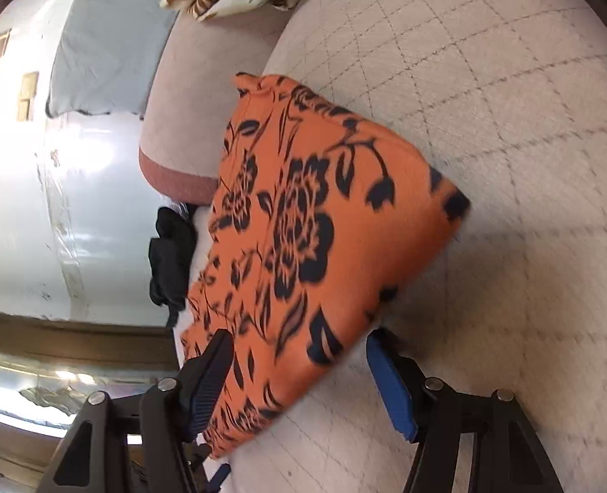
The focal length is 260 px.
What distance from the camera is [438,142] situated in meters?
0.10

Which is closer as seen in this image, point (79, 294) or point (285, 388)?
point (285, 388)

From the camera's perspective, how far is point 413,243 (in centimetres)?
7.1

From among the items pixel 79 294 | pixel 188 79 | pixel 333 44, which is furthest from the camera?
pixel 79 294

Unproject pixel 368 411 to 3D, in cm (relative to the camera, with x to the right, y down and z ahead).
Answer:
(3.5, 8.5, 11.2)

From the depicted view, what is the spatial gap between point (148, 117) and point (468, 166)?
1.781 ft

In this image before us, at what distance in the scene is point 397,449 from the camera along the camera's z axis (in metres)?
0.09

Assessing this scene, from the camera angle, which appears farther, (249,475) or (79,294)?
(79,294)

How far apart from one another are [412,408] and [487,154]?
0.316ft

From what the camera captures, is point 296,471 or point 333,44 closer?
point 296,471

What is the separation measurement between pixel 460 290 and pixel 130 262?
3.698 ft

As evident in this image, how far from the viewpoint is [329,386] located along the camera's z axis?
0.14 meters

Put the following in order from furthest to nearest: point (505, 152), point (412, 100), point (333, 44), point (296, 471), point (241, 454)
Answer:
1. point (241, 454)
2. point (333, 44)
3. point (296, 471)
4. point (412, 100)
5. point (505, 152)

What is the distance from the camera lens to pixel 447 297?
0.09 metres

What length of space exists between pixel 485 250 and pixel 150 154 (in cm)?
55.3

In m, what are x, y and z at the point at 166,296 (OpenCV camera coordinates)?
(-0.336, 0.120, 0.564)

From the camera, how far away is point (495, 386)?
2.52 inches

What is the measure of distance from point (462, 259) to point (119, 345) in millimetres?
1300

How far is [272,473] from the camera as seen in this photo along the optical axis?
17.5cm

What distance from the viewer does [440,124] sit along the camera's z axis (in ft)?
0.32

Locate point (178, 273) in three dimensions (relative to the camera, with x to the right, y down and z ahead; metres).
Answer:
(-0.279, 0.057, 0.529)

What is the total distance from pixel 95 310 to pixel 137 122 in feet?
3.03

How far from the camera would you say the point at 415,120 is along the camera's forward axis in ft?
0.35
